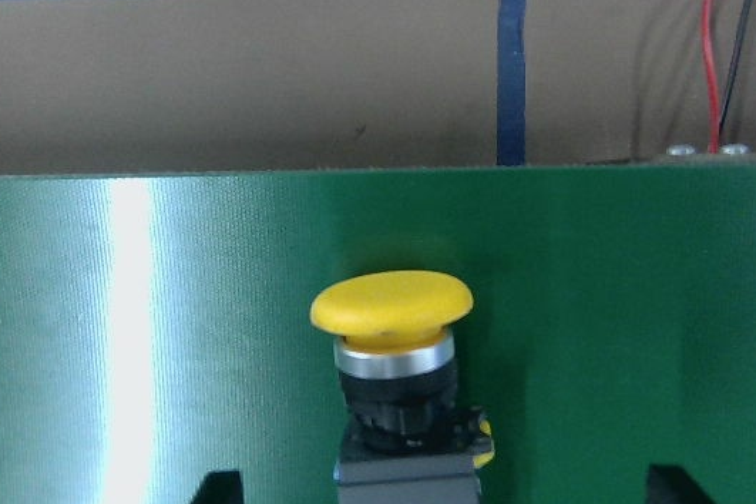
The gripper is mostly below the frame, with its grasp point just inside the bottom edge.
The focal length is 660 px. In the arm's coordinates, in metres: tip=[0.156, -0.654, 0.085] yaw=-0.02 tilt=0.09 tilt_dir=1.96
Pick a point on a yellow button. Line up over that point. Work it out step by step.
Yellow button: pixel (386, 312)
Where the gripper would land: (440, 483)
Error right in the picture ≈ -0.012 m
Error up in the picture ≈ 0.041 m
Picture right, in the arm's axes = (cos(yaw), sin(yaw)) = (cos(-0.02), sin(-0.02)) = (1.000, -0.020)
Picture up, in the arm's axes = (-sin(yaw), cos(yaw)) = (0.020, 1.000)
Move = error right × picture right + error up × picture up = -0.012 × (1.000, -0.020) + 0.041 × (0.020, 1.000) = (-0.011, 0.041) m
New position = tip + move = (0.156, -0.654) + (-0.011, 0.041) = (0.145, -0.613) m
Length of the move = √((-0.011)² + 0.041²) = 0.042 m
Lined up before the move (within 0.02 m)? 0.042 ≥ 0.02, so no
